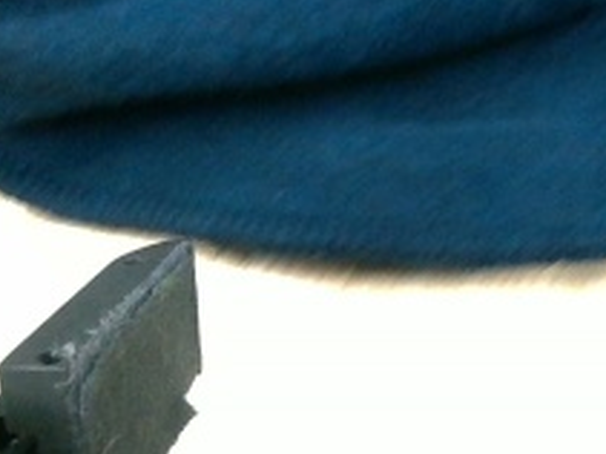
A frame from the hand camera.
Locate the blue fabric with one point. (x=406, y=64)
the depth at point (x=308, y=4)? Round it. Spell it out. Five inches.
